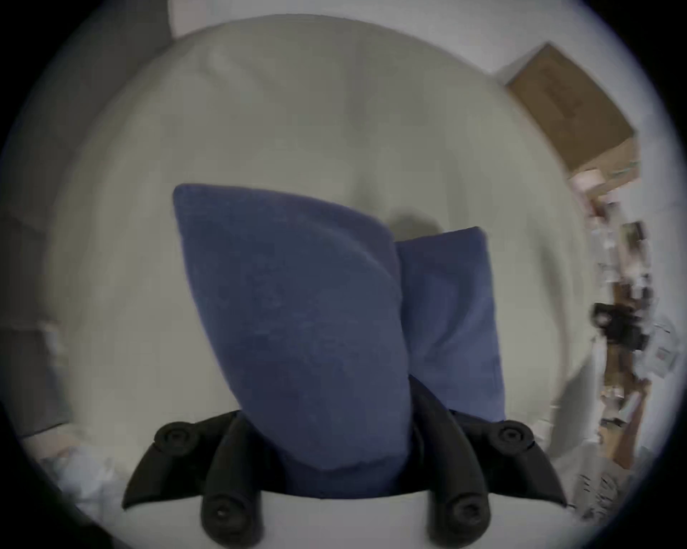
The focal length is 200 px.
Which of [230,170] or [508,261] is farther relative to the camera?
[508,261]

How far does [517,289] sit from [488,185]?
0.13 m

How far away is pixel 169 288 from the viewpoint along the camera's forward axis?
150 mm

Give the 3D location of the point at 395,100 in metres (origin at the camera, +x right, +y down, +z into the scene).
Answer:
(0.067, -0.228, 0.195)

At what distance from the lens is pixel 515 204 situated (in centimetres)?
20.5

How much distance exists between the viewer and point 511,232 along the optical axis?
192 mm

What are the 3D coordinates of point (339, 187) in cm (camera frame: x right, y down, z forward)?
(-0.4, -7.2, 15.7)

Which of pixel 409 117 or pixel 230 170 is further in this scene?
pixel 409 117

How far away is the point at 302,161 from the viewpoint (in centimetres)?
16.1

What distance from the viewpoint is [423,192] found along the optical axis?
0.17 meters

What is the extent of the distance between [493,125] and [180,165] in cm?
49.4

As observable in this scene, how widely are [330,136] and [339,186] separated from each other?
6.0cm

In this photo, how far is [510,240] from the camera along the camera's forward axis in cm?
19.0

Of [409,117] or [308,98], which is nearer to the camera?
[308,98]

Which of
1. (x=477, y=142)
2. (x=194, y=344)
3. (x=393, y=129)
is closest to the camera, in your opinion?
(x=194, y=344)

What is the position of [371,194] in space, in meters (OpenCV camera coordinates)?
(0.023, -0.068, 0.161)

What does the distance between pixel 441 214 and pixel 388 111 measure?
143 millimetres

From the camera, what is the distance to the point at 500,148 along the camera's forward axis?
0.23 m

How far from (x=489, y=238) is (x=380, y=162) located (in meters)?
0.14

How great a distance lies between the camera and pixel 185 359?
14.5cm

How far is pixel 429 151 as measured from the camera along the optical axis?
0.18 metres

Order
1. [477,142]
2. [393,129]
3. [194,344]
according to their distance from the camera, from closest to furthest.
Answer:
[194,344] < [393,129] < [477,142]

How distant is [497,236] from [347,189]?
175 mm
